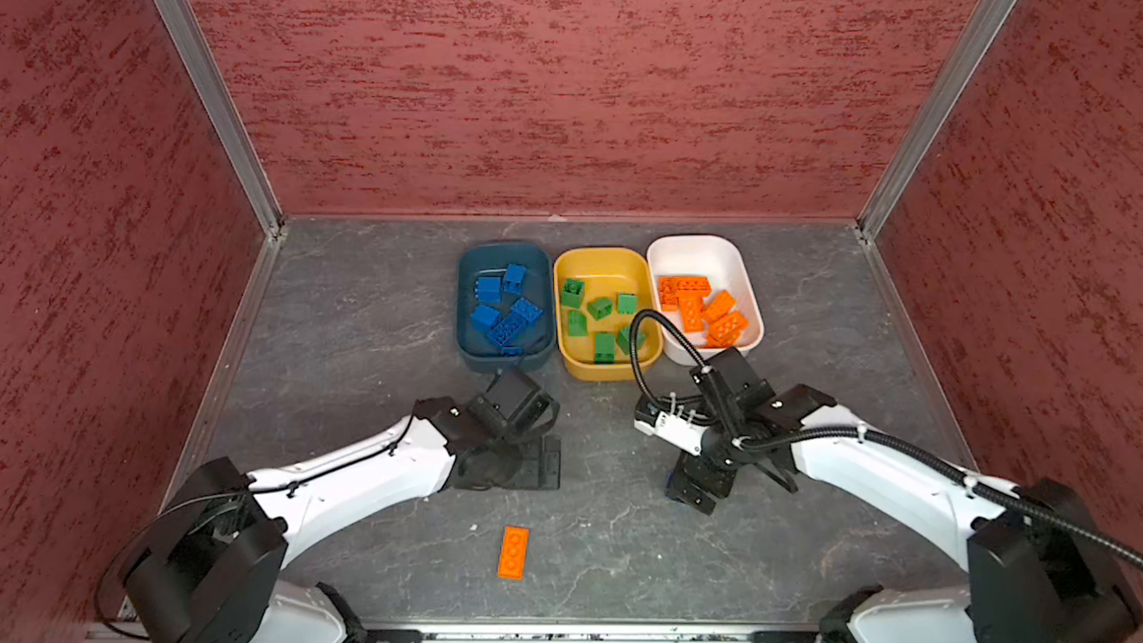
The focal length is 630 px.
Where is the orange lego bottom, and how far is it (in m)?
(514, 545), 0.844 m
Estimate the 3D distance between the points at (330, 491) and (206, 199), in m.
0.75
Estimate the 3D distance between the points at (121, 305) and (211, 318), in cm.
23.5
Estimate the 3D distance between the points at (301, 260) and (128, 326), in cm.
36.4
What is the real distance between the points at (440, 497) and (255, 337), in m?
0.44
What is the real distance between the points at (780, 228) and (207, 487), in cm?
107.8
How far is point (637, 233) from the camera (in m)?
1.23
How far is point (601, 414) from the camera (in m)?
0.98
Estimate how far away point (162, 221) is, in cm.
93.8
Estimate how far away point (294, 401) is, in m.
0.99
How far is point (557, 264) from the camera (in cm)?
108.4
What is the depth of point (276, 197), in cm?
124.7
